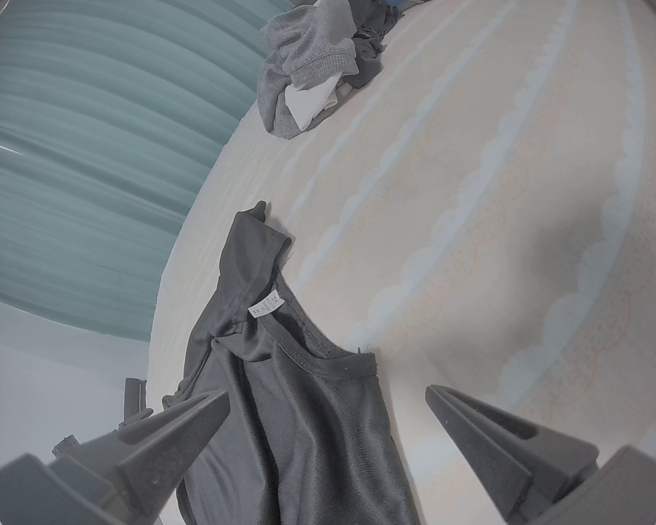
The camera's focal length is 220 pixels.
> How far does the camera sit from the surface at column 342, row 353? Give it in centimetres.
roughly 12.7 cm
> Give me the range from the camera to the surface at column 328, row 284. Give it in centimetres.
roughly 15.6 cm
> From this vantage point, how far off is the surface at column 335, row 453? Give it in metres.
roughly 0.097 m
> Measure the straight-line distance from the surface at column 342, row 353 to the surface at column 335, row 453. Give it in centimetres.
roughly 6.1 cm
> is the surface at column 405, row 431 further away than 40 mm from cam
yes
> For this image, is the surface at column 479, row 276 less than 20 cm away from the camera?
yes
